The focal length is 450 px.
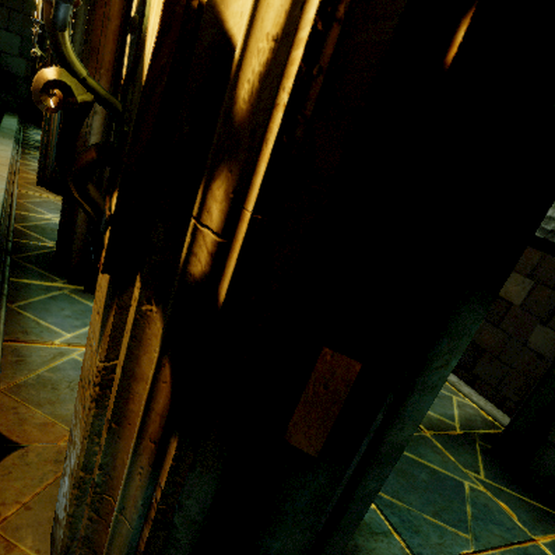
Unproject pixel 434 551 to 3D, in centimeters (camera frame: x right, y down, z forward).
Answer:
(82, 146, 229)

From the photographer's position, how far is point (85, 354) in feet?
4.35

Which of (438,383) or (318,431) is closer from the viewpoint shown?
(318,431)

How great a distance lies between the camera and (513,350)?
1286cm

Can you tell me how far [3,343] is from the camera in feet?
8.71

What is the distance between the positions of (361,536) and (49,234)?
13.7 ft

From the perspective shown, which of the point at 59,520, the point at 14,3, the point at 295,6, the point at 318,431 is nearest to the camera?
the point at 295,6

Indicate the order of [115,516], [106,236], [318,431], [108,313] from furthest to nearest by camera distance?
[115,516]
[108,313]
[106,236]
[318,431]

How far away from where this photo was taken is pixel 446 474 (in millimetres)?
3012

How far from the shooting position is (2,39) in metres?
10.4

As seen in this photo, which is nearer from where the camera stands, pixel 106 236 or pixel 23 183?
pixel 106 236

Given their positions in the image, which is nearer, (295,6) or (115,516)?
(295,6)

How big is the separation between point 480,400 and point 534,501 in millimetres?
1362

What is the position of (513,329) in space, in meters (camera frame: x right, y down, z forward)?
(6.44, 1.55, 12.98)

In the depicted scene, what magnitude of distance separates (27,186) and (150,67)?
6.12 metres

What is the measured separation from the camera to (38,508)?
5.55 ft

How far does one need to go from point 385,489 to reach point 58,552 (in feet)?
6.23

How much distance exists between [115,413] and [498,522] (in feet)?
8.62

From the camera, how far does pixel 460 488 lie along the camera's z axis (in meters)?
2.92

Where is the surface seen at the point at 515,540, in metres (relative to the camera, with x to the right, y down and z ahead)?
(1.39, 1.56, 2.62)

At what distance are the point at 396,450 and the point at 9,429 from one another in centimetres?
183

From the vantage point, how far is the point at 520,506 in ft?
9.80

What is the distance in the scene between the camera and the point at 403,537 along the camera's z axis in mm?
2303
